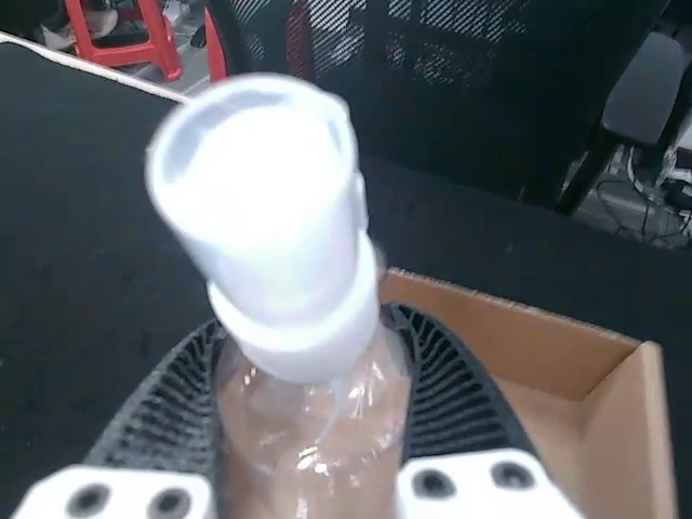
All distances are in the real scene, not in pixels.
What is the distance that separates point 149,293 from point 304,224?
8.96 inches

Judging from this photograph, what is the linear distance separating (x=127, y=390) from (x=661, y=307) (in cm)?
27.8

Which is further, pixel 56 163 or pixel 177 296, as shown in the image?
pixel 56 163

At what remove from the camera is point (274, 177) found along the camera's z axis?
0.066 m

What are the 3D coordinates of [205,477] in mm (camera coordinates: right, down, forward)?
(-21, 36, 79)

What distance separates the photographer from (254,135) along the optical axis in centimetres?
6.9

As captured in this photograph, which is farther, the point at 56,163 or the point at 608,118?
the point at 608,118

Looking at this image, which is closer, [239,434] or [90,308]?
[239,434]

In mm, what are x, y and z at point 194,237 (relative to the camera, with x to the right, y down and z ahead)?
(-18, -2, 62)

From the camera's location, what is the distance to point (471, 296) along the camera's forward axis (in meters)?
0.222

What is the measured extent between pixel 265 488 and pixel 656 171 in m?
1.616

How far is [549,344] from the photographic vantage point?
224mm

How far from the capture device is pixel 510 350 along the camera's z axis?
0.236m

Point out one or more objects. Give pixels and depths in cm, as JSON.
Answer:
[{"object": "capped bottle", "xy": [276, 249], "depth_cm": 6.4}]

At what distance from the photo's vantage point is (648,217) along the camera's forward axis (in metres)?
1.350

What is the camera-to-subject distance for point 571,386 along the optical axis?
231 mm

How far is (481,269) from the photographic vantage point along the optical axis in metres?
0.286

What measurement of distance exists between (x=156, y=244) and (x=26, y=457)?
126mm
